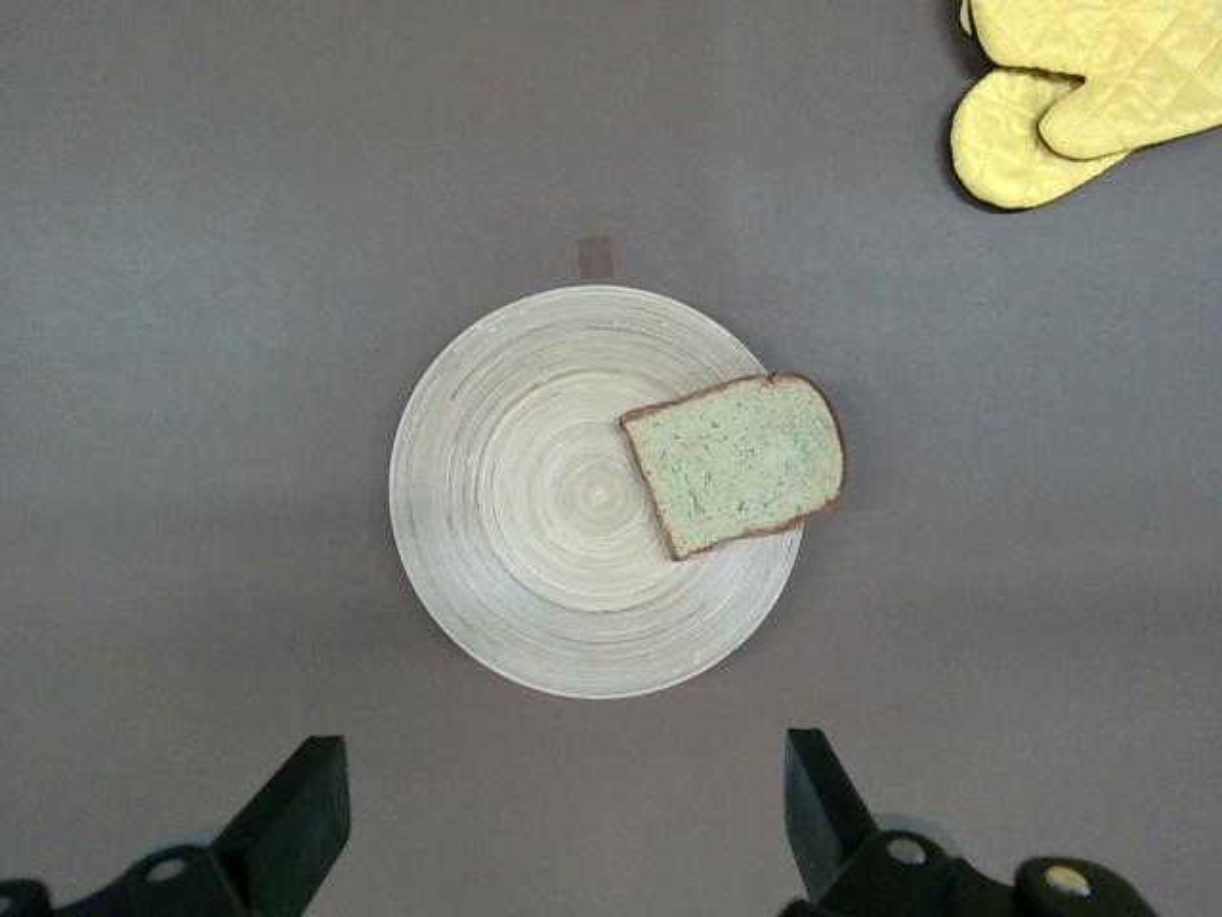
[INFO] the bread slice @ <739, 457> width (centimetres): 13.9
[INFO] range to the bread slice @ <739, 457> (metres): 0.517
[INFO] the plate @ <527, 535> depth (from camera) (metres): 0.566
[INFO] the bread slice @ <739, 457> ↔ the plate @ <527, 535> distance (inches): 6.8
